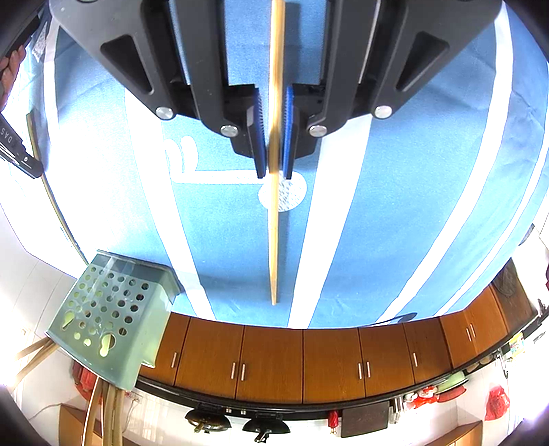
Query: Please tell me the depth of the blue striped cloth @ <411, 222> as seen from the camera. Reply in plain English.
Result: Looks like 148 mm.
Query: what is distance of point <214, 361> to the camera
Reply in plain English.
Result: I'd say 1013 mm.
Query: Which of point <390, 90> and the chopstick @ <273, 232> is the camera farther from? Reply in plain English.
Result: The chopstick @ <273, 232> is deeper.
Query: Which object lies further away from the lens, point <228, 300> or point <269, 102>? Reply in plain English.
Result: Point <228, 300> lies farther out.
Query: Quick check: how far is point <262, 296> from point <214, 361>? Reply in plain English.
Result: About 1139 mm.
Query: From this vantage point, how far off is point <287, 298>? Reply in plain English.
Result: 223 mm, roughly.
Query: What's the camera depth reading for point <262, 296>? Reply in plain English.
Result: 222 mm, roughly.
